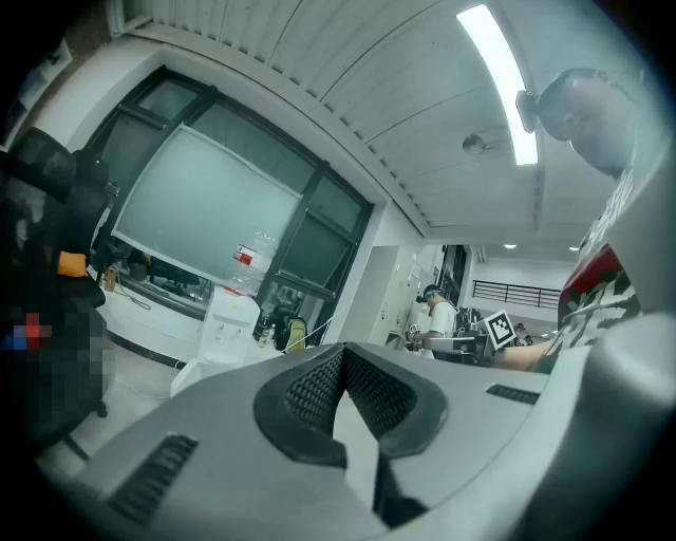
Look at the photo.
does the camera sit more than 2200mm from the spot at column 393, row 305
nope
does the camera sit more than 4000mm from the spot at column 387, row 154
nope
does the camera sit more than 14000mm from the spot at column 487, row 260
nope
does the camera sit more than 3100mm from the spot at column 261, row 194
nope
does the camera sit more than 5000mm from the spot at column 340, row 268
nope
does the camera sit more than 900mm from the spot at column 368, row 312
yep
